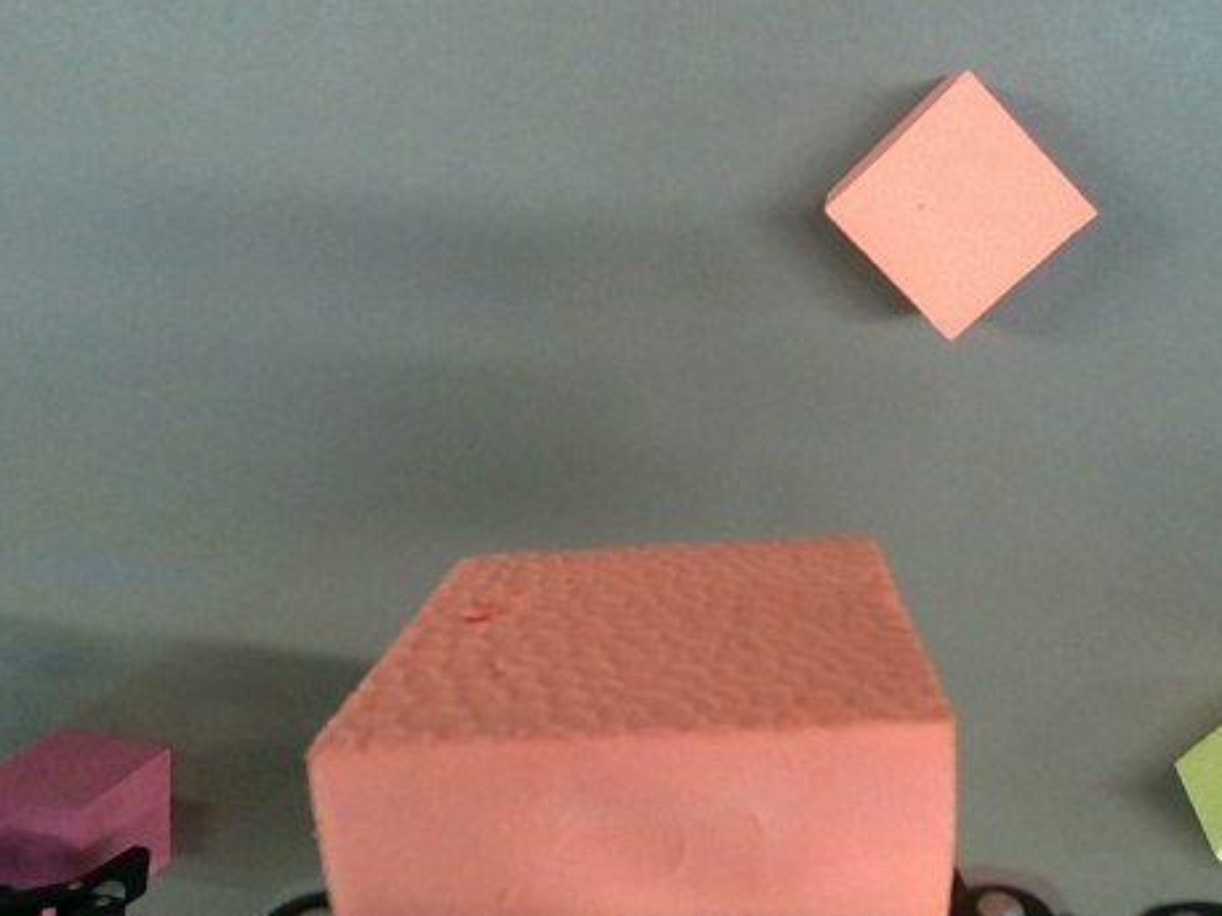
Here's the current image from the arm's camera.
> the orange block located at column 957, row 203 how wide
around 0.058 meters
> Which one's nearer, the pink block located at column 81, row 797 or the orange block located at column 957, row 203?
the orange block
